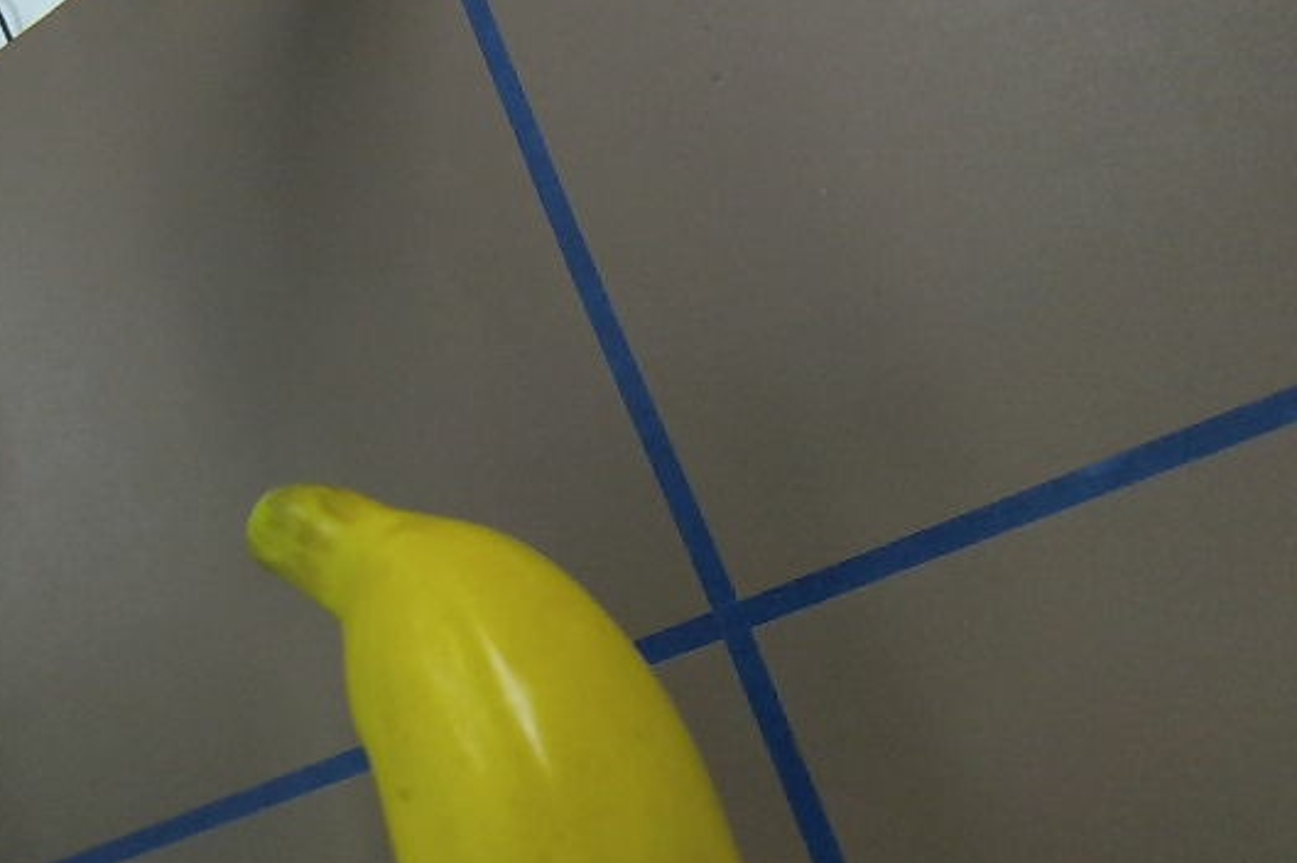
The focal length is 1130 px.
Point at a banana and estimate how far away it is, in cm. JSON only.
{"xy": [565, 849], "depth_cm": 12.4}
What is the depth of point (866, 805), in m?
0.37
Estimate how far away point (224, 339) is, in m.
0.50
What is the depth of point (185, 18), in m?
0.53
